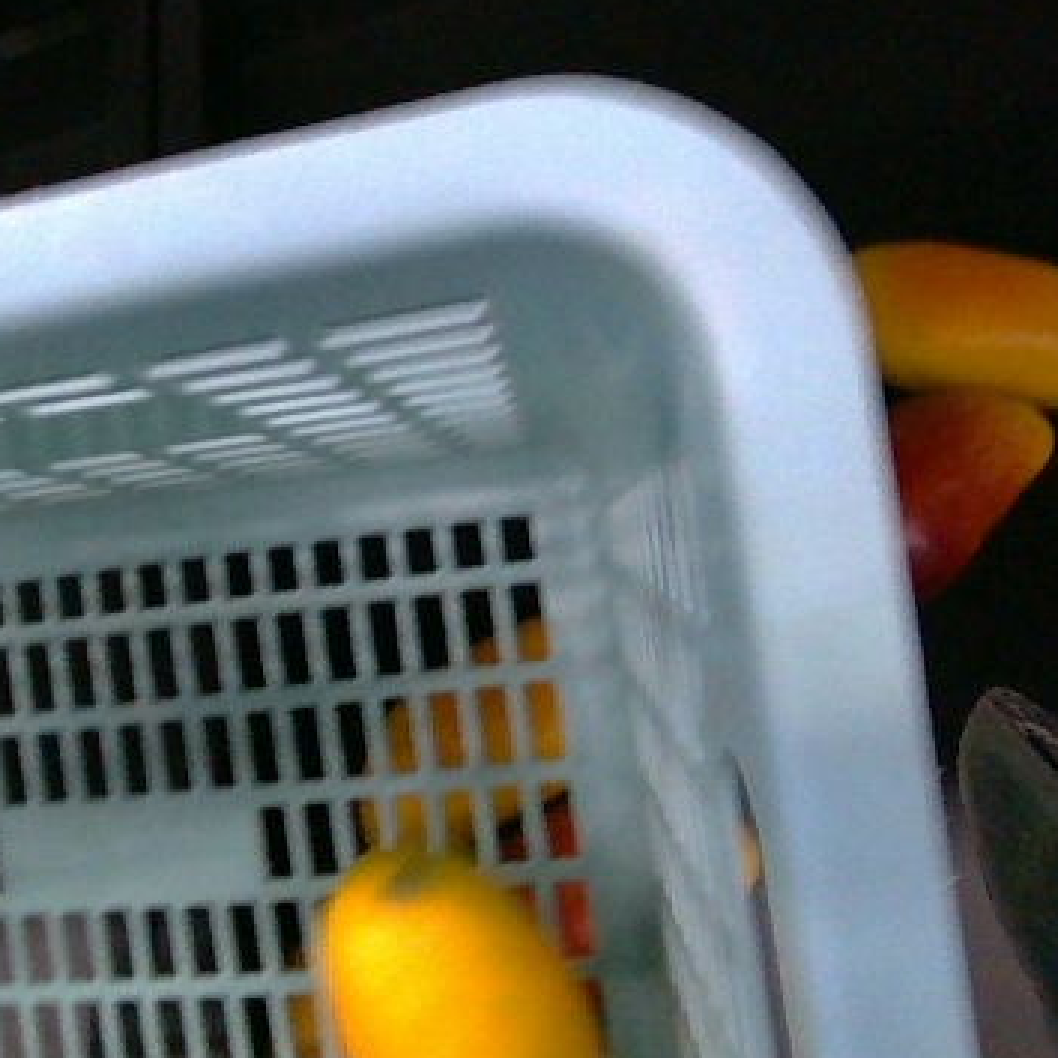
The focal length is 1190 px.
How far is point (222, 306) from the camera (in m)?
0.163
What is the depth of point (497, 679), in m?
0.355
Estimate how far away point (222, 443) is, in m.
0.281
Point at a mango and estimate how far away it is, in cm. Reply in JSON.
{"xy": [464, 1029], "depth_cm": 29.2}
